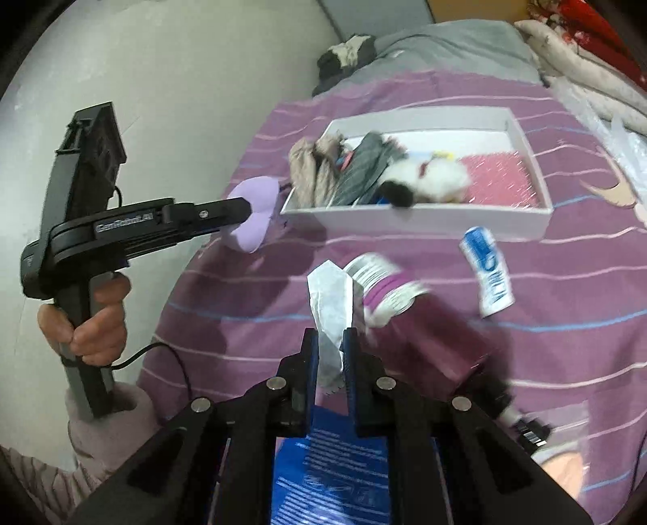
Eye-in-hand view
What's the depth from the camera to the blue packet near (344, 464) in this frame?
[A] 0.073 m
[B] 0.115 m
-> [B] 0.115 m
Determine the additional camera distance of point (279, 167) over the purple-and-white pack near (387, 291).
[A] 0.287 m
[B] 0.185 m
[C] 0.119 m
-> [B] 0.185 m
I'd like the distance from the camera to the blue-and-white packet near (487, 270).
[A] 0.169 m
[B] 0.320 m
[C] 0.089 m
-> [A] 0.169 m
